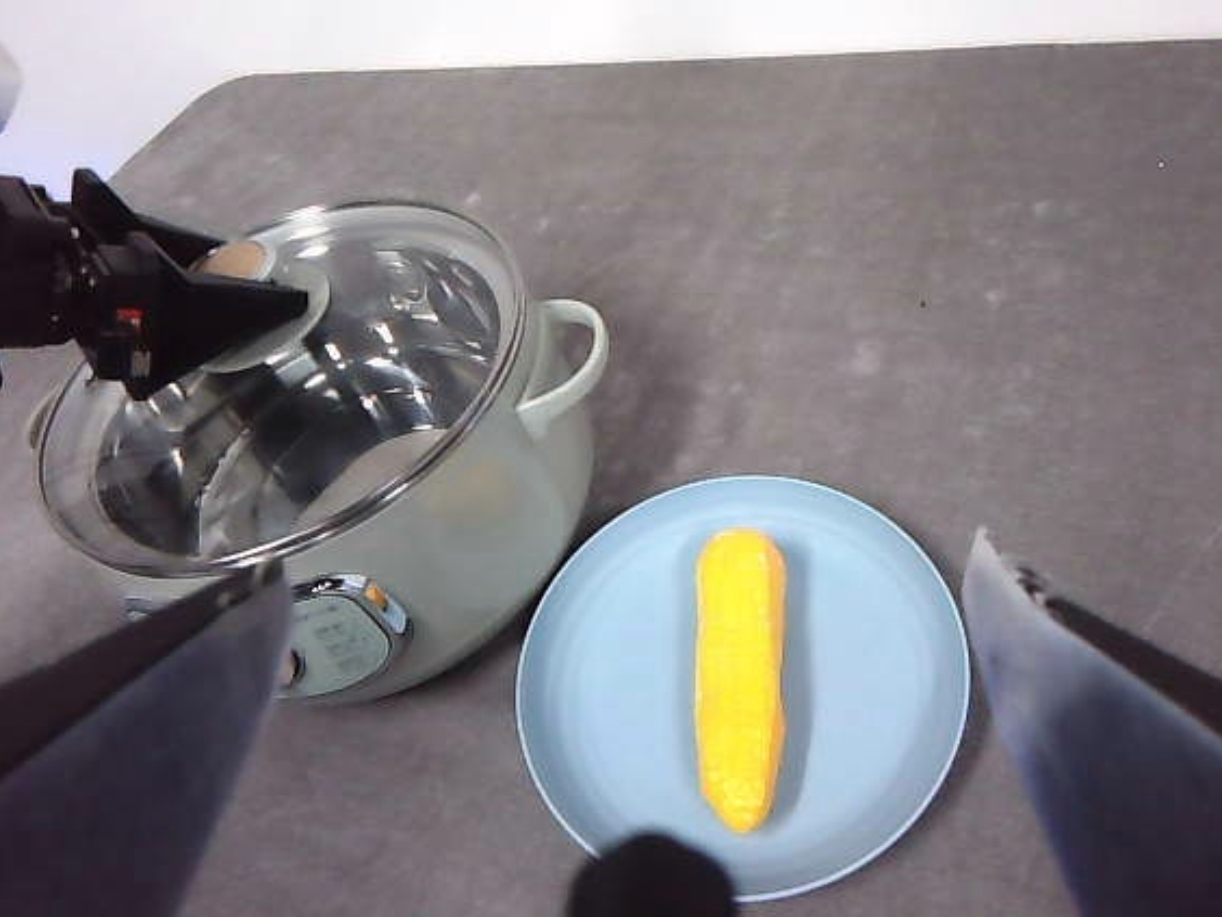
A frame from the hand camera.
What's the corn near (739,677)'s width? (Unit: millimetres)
37 millimetres.
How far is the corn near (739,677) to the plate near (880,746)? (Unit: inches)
2.6 inches.
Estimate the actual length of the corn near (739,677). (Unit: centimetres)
13.1 centimetres.
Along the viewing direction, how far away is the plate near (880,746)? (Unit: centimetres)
41.1 centimetres.
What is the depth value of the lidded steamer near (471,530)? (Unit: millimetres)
429 millimetres.
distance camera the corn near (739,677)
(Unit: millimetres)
411 millimetres.
